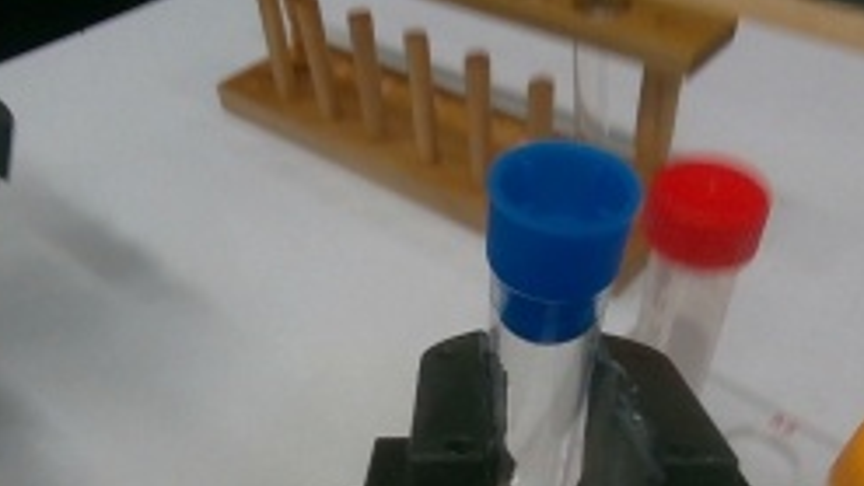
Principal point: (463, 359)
[request] in camera coordinates (x right, y down, z forward), what is the position of the red-capped tube? use meters.
[reply] 0.040, -0.023, 0.126
